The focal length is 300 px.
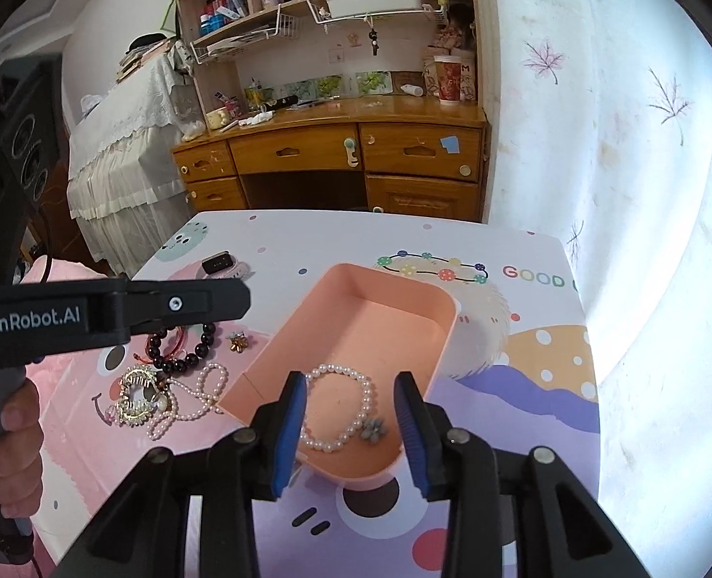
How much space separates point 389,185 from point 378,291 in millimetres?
631

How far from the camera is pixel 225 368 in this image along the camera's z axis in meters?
0.27

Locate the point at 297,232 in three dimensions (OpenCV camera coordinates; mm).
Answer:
(-87, -85, 429)

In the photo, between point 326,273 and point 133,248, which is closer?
point 326,273

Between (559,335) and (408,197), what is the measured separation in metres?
0.68

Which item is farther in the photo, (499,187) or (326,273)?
(499,187)

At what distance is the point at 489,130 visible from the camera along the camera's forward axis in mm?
627

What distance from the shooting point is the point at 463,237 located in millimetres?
374

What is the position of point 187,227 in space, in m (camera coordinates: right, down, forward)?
(-0.335, -0.126, 0.513)

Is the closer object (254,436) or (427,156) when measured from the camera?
(254,436)

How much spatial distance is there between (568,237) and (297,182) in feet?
3.60

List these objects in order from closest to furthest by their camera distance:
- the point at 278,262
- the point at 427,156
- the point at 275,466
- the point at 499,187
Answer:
the point at 275,466, the point at 278,262, the point at 499,187, the point at 427,156

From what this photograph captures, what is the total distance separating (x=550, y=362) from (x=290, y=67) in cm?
149.4

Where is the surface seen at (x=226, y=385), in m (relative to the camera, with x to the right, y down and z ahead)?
(-0.125, 0.092, 0.255)

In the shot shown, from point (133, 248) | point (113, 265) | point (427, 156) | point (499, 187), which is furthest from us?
point (113, 265)

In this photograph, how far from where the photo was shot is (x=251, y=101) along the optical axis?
1.19 meters

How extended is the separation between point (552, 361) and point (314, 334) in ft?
0.75

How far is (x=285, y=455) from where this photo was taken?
7.6cm

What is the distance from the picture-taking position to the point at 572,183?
29.9cm

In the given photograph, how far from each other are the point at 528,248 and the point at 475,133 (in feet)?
1.51

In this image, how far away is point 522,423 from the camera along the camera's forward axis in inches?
7.61

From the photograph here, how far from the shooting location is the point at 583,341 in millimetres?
234

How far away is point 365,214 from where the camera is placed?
1.455ft
